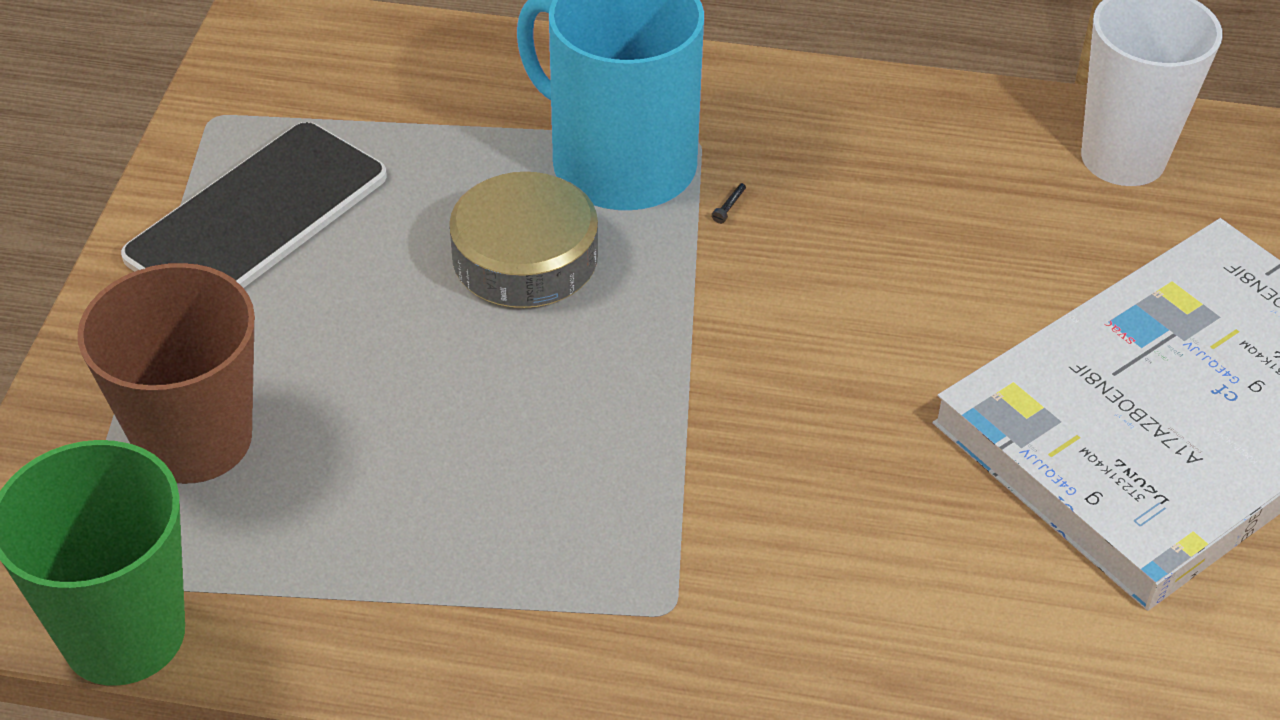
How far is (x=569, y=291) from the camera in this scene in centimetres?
110.9

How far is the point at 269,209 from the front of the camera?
3.776 ft

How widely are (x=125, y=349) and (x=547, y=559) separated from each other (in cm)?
24.7

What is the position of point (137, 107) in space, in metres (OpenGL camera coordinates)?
(-0.592, 0.297, -2.286)

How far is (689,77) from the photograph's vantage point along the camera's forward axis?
1115 mm

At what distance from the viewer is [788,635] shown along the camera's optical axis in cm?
96.2

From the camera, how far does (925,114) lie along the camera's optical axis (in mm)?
1231

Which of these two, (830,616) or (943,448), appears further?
(943,448)

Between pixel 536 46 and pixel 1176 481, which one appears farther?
pixel 536 46

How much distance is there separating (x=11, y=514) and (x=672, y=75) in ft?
1.43

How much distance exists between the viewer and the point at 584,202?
111.9 centimetres

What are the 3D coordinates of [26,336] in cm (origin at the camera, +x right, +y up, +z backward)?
(-64.3, 2.5, -203.6)

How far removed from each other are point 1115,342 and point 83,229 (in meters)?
1.40

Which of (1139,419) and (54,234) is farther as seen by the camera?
(54,234)

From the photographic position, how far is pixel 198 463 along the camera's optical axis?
100.6 cm

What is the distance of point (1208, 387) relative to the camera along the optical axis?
41.15 inches

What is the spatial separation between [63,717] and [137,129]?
79.7 cm
